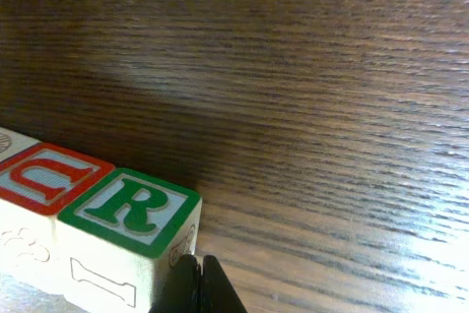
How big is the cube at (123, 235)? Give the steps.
Physical size ≈ 4.2 cm
Edge pixels: (73, 302), (164, 182)
Size in the image = √((164 − 73)² + (302 − 182)²) = 151 px
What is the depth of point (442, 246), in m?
0.082
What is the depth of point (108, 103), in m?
0.101
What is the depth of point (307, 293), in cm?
10.3
